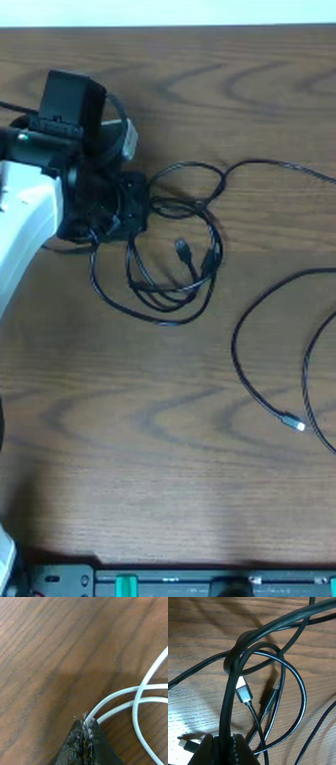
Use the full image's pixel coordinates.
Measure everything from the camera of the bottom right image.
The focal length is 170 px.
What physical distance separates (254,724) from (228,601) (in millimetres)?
138

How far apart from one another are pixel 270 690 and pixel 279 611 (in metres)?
0.088

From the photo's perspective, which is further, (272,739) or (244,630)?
(272,739)

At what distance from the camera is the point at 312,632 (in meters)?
0.225

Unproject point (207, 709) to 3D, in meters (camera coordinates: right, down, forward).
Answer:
(-0.047, 0.029, 0.177)

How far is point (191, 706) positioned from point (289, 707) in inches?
4.87

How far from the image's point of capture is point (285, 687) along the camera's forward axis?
22.2cm

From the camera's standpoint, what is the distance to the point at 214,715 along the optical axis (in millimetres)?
183

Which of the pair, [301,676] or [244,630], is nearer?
[244,630]

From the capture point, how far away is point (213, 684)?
17.6 cm

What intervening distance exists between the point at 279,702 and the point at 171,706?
0.127 metres

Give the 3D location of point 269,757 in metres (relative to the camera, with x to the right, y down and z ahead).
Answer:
(0.021, 0.100, 0.232)

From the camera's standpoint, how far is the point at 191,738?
0.574 ft

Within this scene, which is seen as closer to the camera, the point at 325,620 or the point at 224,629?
the point at 224,629

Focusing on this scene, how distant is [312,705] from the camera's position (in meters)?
0.250

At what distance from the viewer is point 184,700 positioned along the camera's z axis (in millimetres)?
164

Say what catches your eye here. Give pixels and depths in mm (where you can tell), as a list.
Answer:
- silver-tipped plug [244,693]: 187 mm
- black cables [228,700]

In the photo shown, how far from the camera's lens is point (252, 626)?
18.5cm
